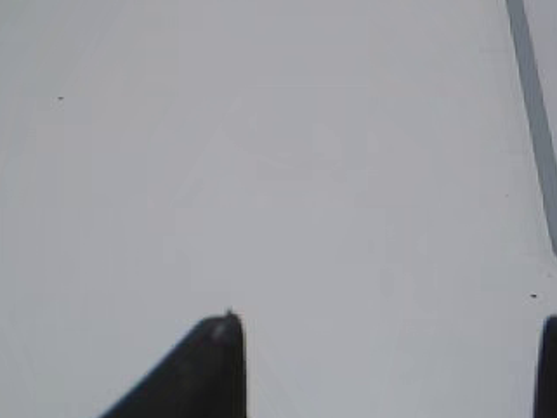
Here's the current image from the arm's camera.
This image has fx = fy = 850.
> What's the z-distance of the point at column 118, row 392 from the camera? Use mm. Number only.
366
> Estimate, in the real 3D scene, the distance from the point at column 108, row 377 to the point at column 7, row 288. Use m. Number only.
0.073
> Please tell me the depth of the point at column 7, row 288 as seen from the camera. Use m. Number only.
0.410
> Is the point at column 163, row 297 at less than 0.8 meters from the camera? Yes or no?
yes
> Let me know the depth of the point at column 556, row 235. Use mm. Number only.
372
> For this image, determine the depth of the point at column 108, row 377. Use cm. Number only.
37.2
